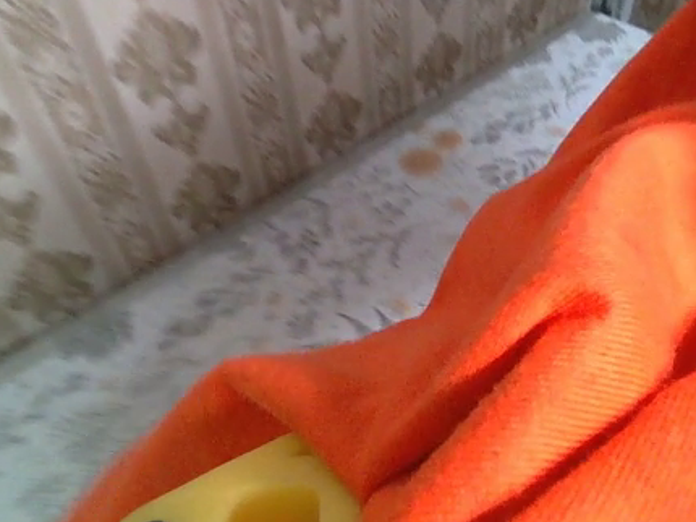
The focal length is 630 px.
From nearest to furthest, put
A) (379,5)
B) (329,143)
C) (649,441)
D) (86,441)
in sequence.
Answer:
(649,441) → (86,441) → (379,5) → (329,143)

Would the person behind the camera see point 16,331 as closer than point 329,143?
Yes

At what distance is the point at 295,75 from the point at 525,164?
0.221m

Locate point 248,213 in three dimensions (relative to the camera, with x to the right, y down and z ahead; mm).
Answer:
(-91, -45, 579)

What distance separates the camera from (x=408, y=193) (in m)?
0.557

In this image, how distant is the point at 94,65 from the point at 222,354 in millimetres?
219

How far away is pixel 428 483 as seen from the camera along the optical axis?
6.5 centimetres

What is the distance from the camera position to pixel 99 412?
444 mm

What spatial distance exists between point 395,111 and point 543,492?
0.607 meters

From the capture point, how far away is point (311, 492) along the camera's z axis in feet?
0.236

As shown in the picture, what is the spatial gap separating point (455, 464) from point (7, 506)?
43.1 centimetres

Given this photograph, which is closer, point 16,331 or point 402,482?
point 402,482

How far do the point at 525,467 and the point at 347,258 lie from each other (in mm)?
451

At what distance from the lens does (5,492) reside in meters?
0.413

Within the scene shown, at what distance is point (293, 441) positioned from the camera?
0.277ft

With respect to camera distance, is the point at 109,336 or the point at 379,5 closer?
the point at 109,336

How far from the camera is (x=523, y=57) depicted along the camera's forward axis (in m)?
0.692

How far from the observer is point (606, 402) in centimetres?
6.7

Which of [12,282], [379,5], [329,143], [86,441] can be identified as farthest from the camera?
[329,143]

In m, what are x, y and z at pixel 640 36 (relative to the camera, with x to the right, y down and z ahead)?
(0.330, -0.253, 0.687)

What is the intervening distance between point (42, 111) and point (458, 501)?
42.8 cm

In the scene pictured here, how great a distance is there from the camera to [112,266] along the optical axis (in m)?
0.524

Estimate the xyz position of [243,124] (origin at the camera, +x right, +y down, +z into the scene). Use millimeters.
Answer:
(-88, -116, 528)
